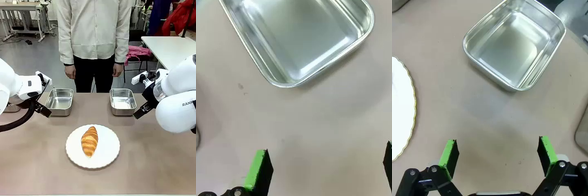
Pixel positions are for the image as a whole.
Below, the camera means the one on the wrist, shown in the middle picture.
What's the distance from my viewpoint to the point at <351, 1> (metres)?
~0.202 m.
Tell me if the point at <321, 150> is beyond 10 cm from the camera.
Yes.
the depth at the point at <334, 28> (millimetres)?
~236 mm.
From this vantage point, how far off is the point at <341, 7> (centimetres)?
~23.5 cm.
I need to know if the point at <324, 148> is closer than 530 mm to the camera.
Yes.
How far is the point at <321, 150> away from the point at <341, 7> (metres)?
~0.180 m.
